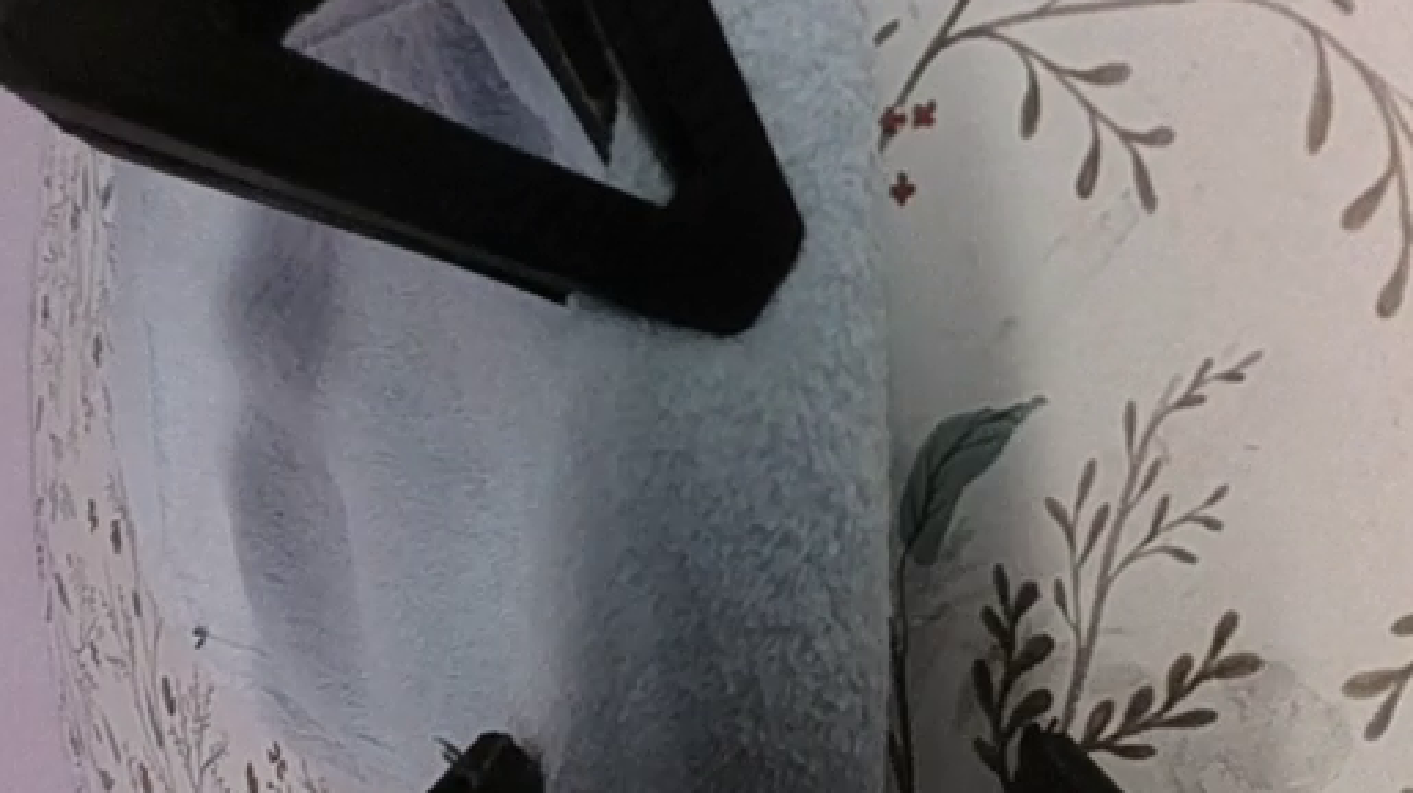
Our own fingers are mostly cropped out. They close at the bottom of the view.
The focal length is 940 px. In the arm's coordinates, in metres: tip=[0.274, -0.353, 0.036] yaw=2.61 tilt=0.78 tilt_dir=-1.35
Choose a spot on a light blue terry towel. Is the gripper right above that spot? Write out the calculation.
Light blue terry towel: pixel (445, 506)
Going straight down, the gripper lands at: (774, 781)
Offset right in the picture ≈ -0.085 m
Offset up in the picture ≈ 0.023 m
Picture right, in the arm's axes = (cos(yaw), sin(yaw)) = (cos(2.61), sin(2.61)) = (-0.862, 0.507)
Picture up, in the arm's axes = (-sin(yaw), cos(yaw)) = (-0.507, -0.862)
Move = offset right × picture right + offset up × picture up = -0.085 × (-0.862, 0.507) + 0.023 × (-0.507, -0.862) = (0.062, -0.063) m
Target = tip + move = (0.274, -0.353) + (0.062, -0.063) = (0.336, -0.416) m
Length of the move = √(0.062² + (-0.063)²) = 0.088 m
Lined up (within 0.02 m)? 0.088 ≥ 0.02, so no
